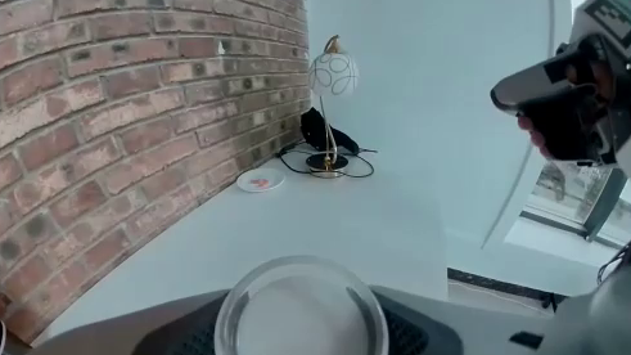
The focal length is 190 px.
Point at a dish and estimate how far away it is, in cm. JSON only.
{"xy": [258, 180], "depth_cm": 59.5}
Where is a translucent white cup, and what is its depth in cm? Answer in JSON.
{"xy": [300, 337], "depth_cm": 8.7}
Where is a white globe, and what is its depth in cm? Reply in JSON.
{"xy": [333, 73], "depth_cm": 41.1}
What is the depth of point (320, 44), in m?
0.749
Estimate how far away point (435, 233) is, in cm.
38.2
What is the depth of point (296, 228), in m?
0.425
